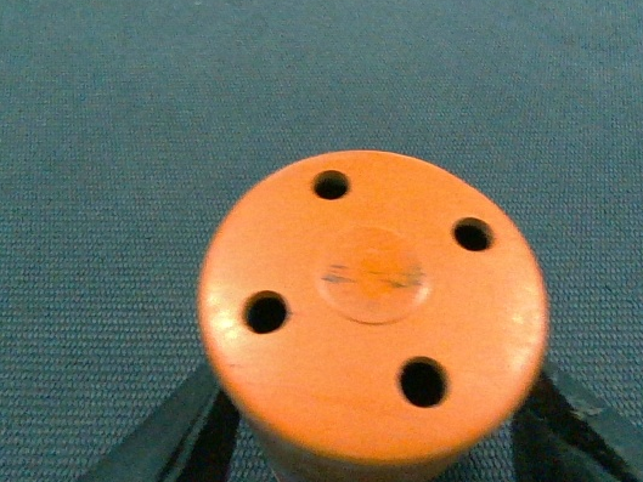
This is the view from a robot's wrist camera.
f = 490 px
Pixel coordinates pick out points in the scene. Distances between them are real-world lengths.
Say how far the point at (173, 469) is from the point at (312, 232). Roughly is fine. 4 centimeters.
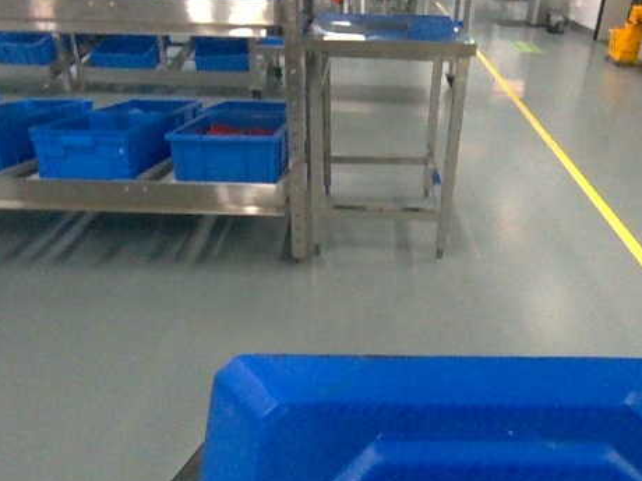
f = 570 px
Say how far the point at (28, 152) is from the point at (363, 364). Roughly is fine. 236 centimeters.
